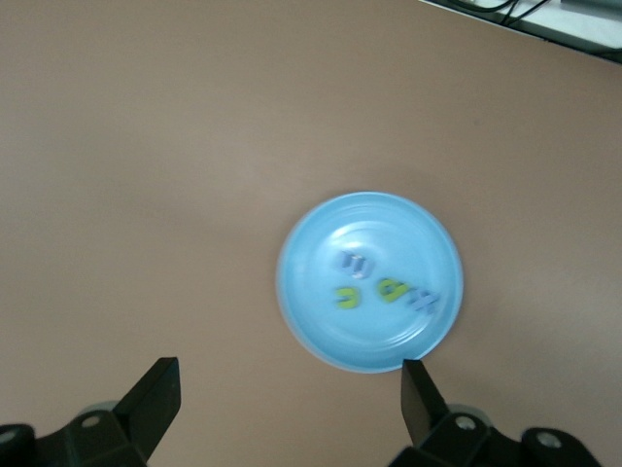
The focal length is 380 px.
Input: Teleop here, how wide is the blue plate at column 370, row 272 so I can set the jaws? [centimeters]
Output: I'd estimate 20.3 cm.
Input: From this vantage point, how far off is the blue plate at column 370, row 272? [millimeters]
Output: I'd say 434 mm.
